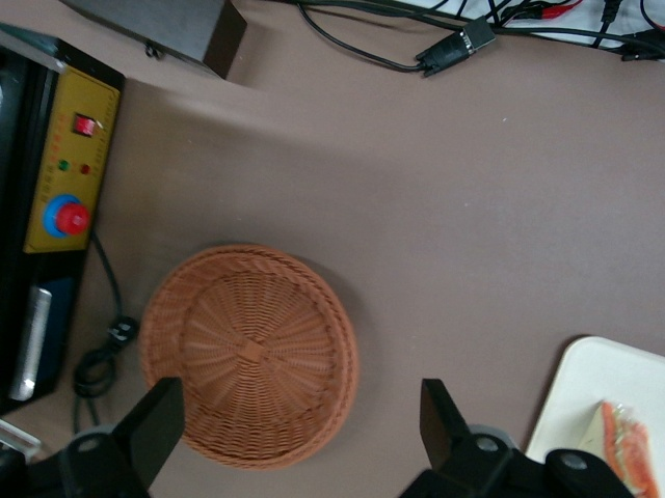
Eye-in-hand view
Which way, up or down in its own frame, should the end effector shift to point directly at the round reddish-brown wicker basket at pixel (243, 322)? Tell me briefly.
You'd move down.
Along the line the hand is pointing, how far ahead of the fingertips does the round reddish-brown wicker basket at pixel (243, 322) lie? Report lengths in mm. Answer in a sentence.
Moving straight along its axis, the tool tip reaches the level of the round reddish-brown wicker basket at pixel (243, 322) after 373 mm.
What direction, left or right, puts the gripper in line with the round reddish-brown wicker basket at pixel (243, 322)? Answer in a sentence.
The side of the gripper that the round reddish-brown wicker basket at pixel (243, 322) is on is the left.
